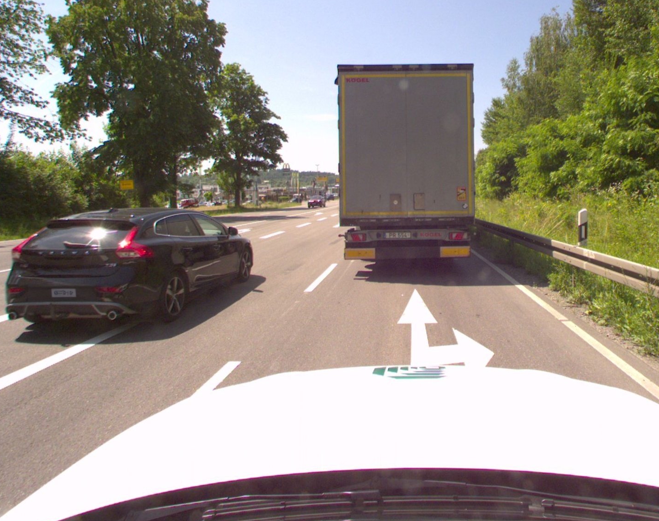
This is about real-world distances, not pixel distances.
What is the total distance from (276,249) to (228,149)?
44.8m

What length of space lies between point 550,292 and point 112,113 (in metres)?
32.4

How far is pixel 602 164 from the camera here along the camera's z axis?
14080 mm

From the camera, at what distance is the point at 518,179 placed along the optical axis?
25.9 meters

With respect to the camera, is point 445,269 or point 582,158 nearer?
point 445,269

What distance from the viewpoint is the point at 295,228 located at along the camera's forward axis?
72.6 feet

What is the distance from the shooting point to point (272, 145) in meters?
54.7

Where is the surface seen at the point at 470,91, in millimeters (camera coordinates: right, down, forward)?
(2630, -3078, 7693)

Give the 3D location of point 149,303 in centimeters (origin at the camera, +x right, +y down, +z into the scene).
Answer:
(-198, 45, 564)

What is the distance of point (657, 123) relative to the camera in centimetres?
1199

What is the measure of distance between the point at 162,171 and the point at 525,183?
26858mm

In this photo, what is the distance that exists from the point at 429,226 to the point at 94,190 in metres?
34.0

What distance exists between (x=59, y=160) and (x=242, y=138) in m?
26.3

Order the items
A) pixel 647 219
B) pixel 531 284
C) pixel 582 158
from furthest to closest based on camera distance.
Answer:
pixel 582 158 > pixel 647 219 > pixel 531 284

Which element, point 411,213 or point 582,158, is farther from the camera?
point 582,158

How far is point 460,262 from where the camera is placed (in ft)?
32.8

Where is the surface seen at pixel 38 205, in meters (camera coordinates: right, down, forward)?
(-16.52, -3.37, 29.10)

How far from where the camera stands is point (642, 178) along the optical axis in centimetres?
1199

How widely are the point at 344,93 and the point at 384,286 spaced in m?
3.59

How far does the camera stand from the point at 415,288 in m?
7.65

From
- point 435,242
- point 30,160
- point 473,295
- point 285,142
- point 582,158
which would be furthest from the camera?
point 285,142

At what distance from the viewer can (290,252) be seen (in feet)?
42.7

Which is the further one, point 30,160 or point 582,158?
point 30,160
